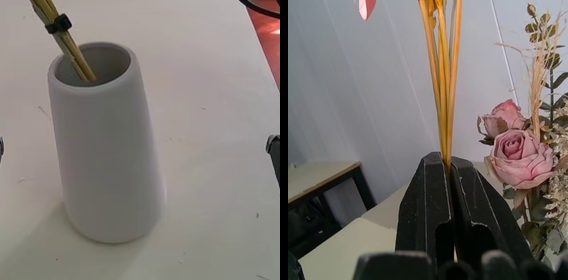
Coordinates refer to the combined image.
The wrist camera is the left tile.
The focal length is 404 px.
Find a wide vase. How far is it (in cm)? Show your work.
Location: (106, 151)
Endpoints: (57, 150), (152, 135)
Span in pixels = sqrt((152 - 57)^2 + (150 - 135)^2) = 96 px
Real span ≈ 6.7 cm
Distance from the camera = focal length * real span / span in pixels = 404 * 6.7 / 96 = 28.2 cm
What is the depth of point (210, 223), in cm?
30.3
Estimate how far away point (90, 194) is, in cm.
27.9
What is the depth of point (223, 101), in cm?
40.8
